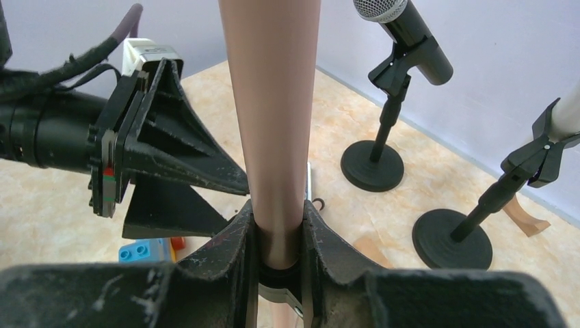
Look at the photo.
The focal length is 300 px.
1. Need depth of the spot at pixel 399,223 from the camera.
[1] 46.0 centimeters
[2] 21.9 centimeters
1
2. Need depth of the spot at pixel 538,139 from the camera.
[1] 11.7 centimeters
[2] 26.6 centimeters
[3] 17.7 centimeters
2
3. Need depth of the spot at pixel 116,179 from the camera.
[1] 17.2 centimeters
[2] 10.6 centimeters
1
